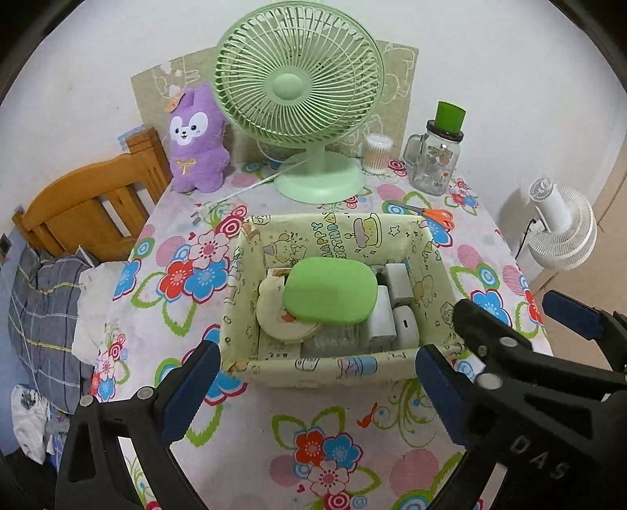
The distance between the lens and the green rounded case near <330, 290> is 23.7cm.
The additional distance from the camera to the cotton-swab tub near <377, 153>, beyond the green cup near <450, 117>, is 12.5cm.
The distance from the camera to the purple plush near <197, 141> is 35.5cm.
In camera coordinates, the green desk fan near <302, 90> has a depth of 21.0cm.
A straight line from the cotton-swab tub near <377, 153> to the spot at <345, 165> would be 7.1cm long.
